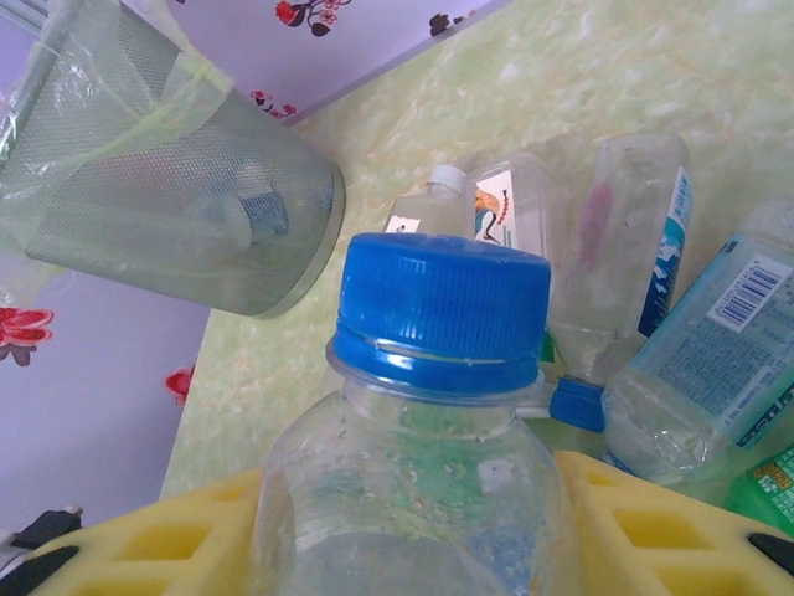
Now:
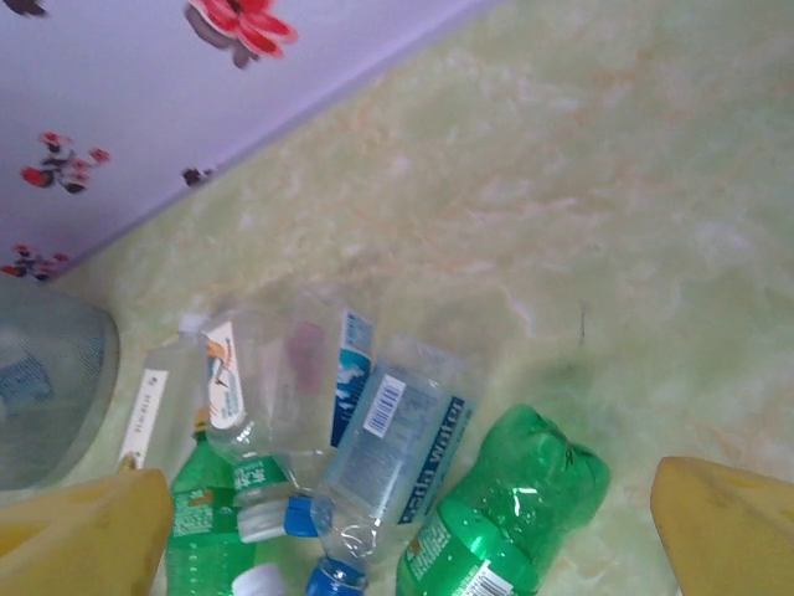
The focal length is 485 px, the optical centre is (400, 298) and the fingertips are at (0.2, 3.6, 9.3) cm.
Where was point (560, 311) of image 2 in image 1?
out of view
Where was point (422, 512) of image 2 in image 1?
[758, 436]
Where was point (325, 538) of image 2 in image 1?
[615, 434]
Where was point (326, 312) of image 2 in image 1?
[650, 172]
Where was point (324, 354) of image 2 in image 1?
[643, 222]
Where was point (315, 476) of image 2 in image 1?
[608, 362]
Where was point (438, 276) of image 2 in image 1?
out of view
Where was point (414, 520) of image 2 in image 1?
[746, 445]
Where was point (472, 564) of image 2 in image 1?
out of view
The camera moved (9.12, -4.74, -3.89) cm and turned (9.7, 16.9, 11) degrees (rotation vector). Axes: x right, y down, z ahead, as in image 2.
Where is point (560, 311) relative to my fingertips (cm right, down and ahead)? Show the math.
In image 1: out of view, so can't triangulate
Depth by eye ≈ 29.8 cm
Right of the camera = (x − centre x) × depth / focal length = (560 − 400) × 29.8 / 485 = 9.8 cm
Down from the camera = (y − centre y) × depth / focal length = (311 − 298) × 29.8 / 485 = 0.8 cm
From the fingertips = (right, down, depth) − fingertips = (9.8, 0.8, 29.8) − (0.2, 3.6, 9.3) = (9.6, -2.8, 20.5) cm
Is that point where the fingertips would close? no
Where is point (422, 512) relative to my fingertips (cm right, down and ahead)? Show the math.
In image 1: (758, 436)
Lens distortion: small
Without the rotation = (758, 436) rotated by (-9.7, -16.9, -11) degrees = (607, 448)
Shift in x = 607 − 422 = 185 px
Pixels from centre = 607 − 400 = 207 px
Depth = (focal length × move right − pixels from centre × move ahead) / shift = (485 × 9.12 − 207 × (-3.89)) / 185 = (4423.2 − (-805.23)) / 185 = 5228.43 / 185 = 28.3 cm
Right of the camera = (x − centre x) × depth / focal length = (422 − 400) × 28.3 / 485 = 1.3 cm
Down from the camera = (y − centre y) × depth / focal length = (512 − 298) × 28.3 / 485 = 12.5 cm
From the fingertips = (right, down, depth) − fingertips = (1.3, 12.5, 28.3) − (0.2, 3.6, 9.3) = (1.1, 8.9, 19.0) cm
Is that point where the fingertips would close? no
